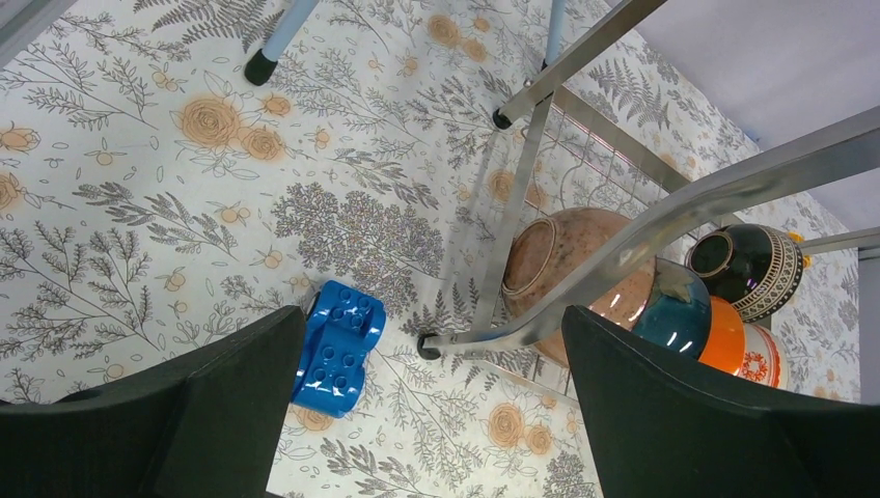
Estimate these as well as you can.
1. By how much, and which way, is the blue block off to the side of the gripper? Tell me briefly.
7.2 cm left to line up with the blue block.
2. Along the gripper's pointing direction, how far is the fingertip plane from the dark teal bowl at (674, 324)? Tell me briefly.
9.0 cm ahead.
3. Is the target, the dark teal bowl at (674, 324), left or right of where the fingers are? Answer in a sentence.
Pretty sure it's right.
4. Along the line the hand is pointing, how far ahead of the fingertips does the blue block lie? Tell me briefly.
10.4 cm ahead.
